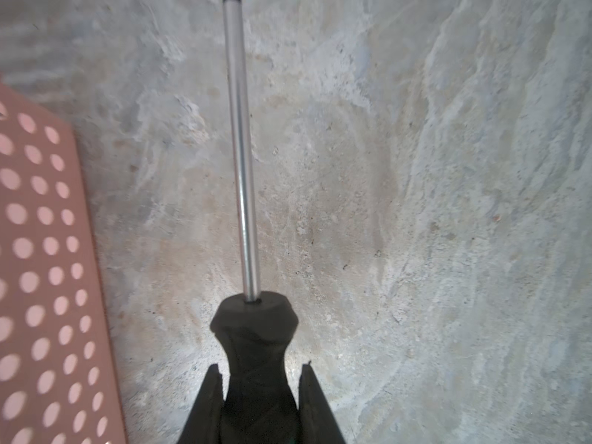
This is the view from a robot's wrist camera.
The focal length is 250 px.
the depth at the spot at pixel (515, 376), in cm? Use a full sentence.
The distance from the camera to the spot at pixel (515, 376) comes out to 18.4 cm.
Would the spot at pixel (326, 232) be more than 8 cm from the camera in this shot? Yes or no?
yes
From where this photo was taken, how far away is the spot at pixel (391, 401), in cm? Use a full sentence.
The distance between the lens and the spot at pixel (391, 401) is 17.6 cm.
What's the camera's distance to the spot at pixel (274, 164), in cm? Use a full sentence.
Seen from the camera, the spot at pixel (274, 164) lies at a depth of 16.7 cm.
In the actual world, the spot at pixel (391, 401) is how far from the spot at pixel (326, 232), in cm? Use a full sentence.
The segment joining the spot at pixel (391, 401) and the spot at pixel (326, 232) has a length of 12.0 cm.
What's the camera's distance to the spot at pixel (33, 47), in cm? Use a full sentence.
The spot at pixel (33, 47) lies at roughly 15.1 cm from the camera.
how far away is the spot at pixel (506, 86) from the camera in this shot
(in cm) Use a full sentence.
The spot at pixel (506, 86) has a depth from the camera of 18.2 cm.
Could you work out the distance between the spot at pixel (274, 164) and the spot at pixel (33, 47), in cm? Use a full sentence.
Measured point to point, the spot at pixel (274, 164) and the spot at pixel (33, 47) are 17.1 cm apart.
